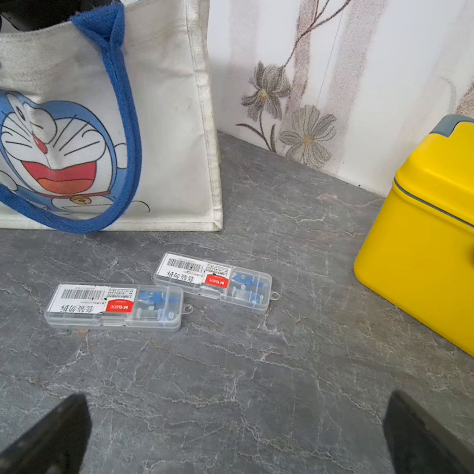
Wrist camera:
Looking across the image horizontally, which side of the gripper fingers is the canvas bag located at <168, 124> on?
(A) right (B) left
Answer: B
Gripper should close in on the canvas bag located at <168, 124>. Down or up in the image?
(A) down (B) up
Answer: B
